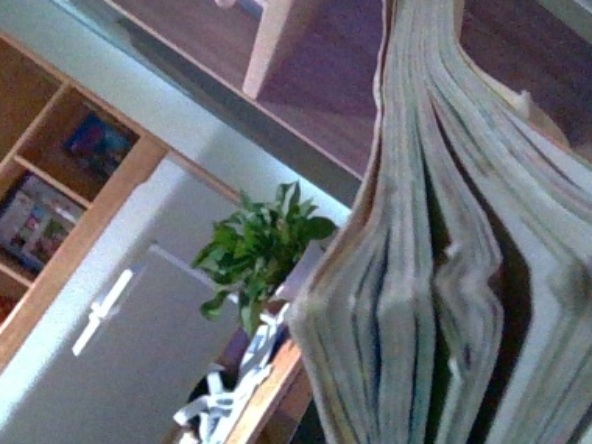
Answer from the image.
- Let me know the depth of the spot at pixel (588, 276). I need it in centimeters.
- 6.0 centimeters
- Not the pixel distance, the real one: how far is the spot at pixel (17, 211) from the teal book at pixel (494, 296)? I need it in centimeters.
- 170.2 centimeters
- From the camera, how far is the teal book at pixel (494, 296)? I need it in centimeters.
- 6.3 centimeters
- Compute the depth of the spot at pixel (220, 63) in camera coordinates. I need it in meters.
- 0.606 meters
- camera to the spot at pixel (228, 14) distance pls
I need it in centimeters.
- 60.7 centimeters
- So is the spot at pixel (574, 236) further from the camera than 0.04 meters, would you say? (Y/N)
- Y
